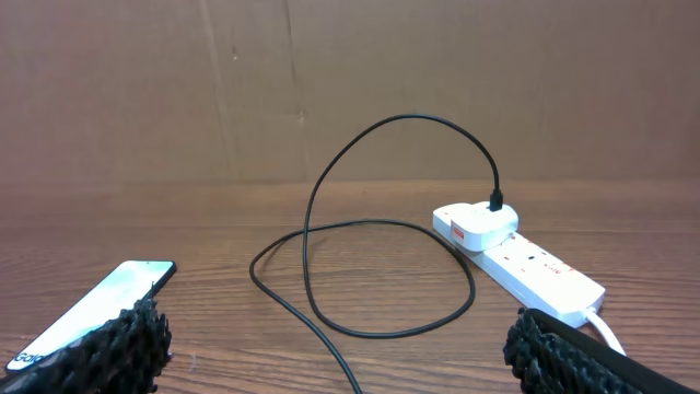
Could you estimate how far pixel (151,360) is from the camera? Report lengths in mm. About 86 millimetres
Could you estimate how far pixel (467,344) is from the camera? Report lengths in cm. About 30.6 centimetres
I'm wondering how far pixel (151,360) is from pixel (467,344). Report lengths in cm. About 28.2 centimetres
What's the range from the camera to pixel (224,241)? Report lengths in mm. About 491 millimetres
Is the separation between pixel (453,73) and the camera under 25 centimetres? No
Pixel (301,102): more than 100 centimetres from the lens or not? No
